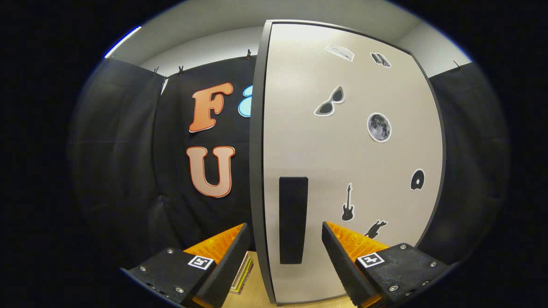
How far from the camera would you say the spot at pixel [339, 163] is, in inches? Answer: Somewhere near 6.9 inches.
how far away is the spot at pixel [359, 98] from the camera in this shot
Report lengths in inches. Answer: Close to 6.8 inches.
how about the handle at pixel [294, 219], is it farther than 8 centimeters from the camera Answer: Yes.
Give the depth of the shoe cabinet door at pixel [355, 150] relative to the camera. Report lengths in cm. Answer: It's 17.3 centimeters away.
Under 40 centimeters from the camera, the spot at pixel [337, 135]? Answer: Yes.
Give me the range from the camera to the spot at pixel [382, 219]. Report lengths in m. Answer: Around 0.168 meters.
